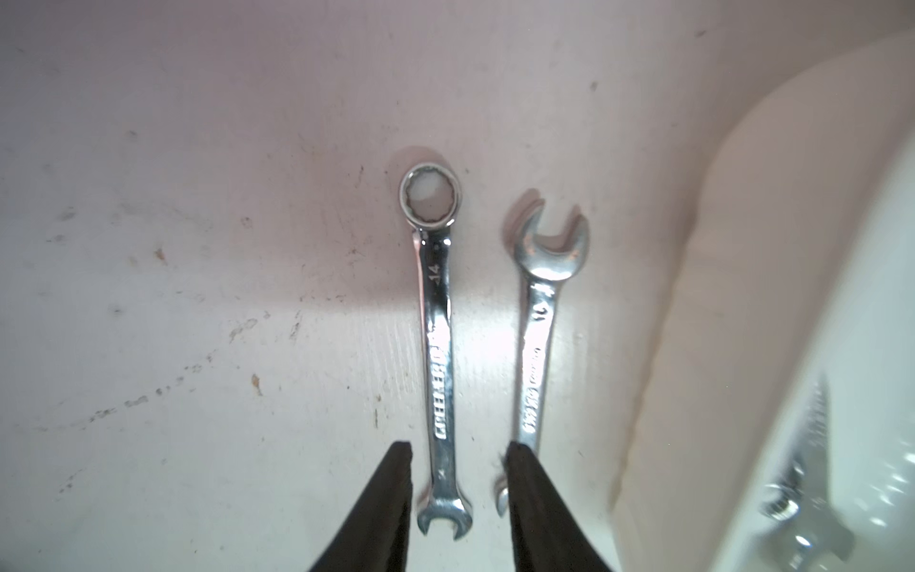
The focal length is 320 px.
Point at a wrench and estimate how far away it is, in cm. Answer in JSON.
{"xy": [446, 503], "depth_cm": 16.4}
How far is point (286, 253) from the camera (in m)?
0.127
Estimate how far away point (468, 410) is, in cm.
14.9
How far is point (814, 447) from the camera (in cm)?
14.5
